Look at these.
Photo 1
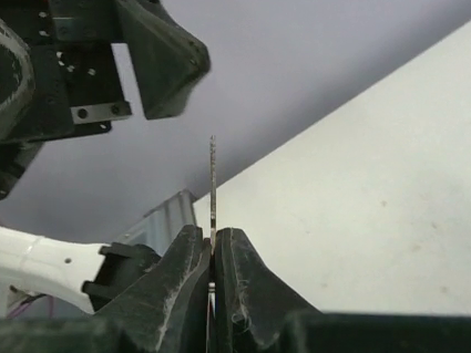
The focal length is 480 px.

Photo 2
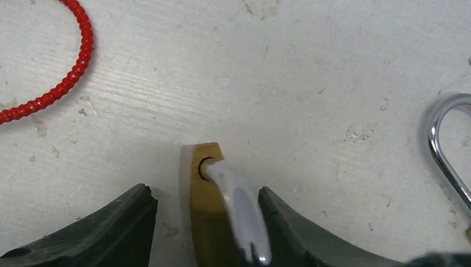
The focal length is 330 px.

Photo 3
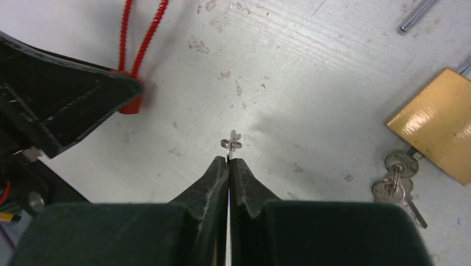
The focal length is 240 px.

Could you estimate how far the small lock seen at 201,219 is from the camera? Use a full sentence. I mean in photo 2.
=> The depth of the small lock seen at 201,219 is 13.3cm.
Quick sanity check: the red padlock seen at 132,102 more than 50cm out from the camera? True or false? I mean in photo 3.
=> false
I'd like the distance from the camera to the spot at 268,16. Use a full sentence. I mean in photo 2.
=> The distance from the camera to the spot at 268,16 is 17.4cm.
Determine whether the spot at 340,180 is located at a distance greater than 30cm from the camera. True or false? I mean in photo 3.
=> false
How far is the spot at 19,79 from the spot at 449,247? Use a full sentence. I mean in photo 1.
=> The Euclidean distance from the spot at 19,79 to the spot at 449,247 measures 43.0cm.
